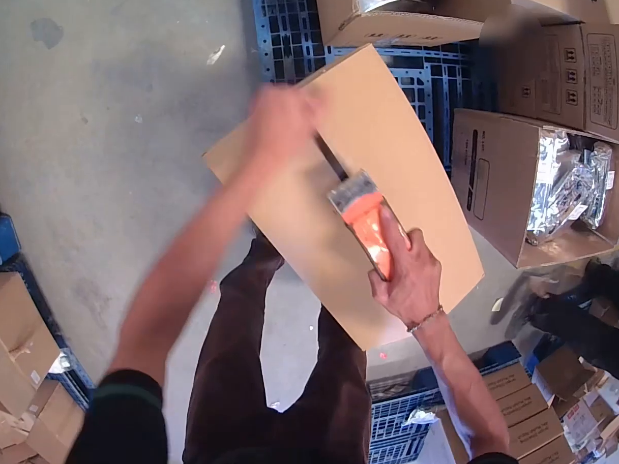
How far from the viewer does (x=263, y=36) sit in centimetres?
69.5

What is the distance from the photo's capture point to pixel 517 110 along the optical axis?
72.2 centimetres

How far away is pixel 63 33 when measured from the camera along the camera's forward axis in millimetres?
720

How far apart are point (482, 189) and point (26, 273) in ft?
6.223

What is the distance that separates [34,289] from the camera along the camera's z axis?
3.650 ft

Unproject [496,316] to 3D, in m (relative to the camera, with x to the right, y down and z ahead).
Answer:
(1.008, 0.448, 1.410)

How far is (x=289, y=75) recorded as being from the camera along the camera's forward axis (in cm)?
75.3

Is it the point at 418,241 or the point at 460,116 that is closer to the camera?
the point at 418,241

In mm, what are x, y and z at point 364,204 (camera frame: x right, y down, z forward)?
(65, -33, 366)

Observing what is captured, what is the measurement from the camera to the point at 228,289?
74.7 cm

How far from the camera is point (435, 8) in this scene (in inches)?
24.37

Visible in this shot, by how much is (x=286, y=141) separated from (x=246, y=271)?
1.749ft

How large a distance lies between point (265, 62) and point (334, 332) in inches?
29.71

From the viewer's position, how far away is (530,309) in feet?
4.032

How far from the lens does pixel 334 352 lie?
74.2 cm

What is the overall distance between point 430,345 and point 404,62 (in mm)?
888

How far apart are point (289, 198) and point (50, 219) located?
1.182 meters

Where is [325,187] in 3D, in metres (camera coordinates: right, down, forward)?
(0.023, -0.062, 0.437)

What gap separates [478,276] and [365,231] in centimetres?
37.9
